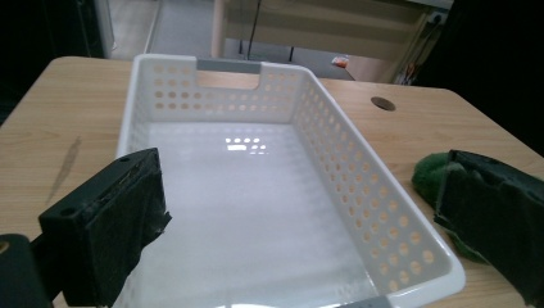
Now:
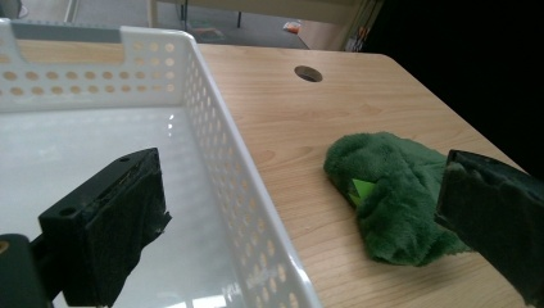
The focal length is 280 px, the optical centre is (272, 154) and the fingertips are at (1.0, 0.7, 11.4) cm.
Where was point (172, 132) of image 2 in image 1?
[286, 143]
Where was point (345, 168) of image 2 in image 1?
[434, 180]
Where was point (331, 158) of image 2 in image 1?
[420, 171]
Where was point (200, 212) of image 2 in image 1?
[316, 205]
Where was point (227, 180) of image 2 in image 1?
[351, 180]
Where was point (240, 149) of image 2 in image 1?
[371, 154]
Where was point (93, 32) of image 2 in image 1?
[242, 66]
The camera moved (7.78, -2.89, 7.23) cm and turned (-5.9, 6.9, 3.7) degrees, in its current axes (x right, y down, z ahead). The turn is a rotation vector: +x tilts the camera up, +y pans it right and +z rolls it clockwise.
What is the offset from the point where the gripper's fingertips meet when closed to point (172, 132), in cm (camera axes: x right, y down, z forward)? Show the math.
In image 1: (286, 143)
Lens distortion: small
Without the rotation = (286, 143) rotated by (5.9, -6.9, -3.7) degrees = (251, 114)
Parallax in x = 251 - 172 = 79 px
Pixels from centre = 251 - 272 = -21 px
Depth = (focal length * move right - pixels from centre * move ahead) / parallax = (280 * 7.78 - (-21) * 7.23) / 79 = (2178.4 - (-151.83)) / 79 = 2330.23 / 79 = 29.5 cm
Right of the camera = (x - centre x) * depth / focal length = (172 - 272) * 29.5 / 280 = -10.5 cm
Down from the camera = (y - centre y) * depth / focal length = (132 - 154) * 29.5 / 280 = -2.3 cm
From the fingertips = (right, down, depth) - fingertips = (-10.5, -2.3, 29.5) - (1.0, 0.7, 11.4) = (-11.5, -3.0, 18.1) cm
If I closed now, would that point be between the fingertips? no
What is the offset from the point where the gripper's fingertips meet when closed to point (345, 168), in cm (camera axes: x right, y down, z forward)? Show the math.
In image 1: (434, 180)
Lens distortion: small
Without the rotation = (434, 180) rotated by (5.9, -6.9, -3.7) degrees = (392, 142)
Parallax in x = 392 - 345 = 47 px
Pixels from centre = 392 - 272 = 120 px
Depth = (focal length * move right - pixels from centre * move ahead) / parallax = (280 * 7.78 - 120 * 7.23) / 47 = (2178.4 - 867.6) / 47 = 1310.8 / 47 = 27.9 cm
Right of the camera ≈ 7.4 cm
Down from the camera ≈ 1.5 cm
From the fingertips = (right, down, depth) - fingertips = (7.4, 1.5, 27.9) - (1.0, 0.7, 11.4) = (6.4, 0.8, 16.5) cm
If I closed now, would that point be between the fingertips? no
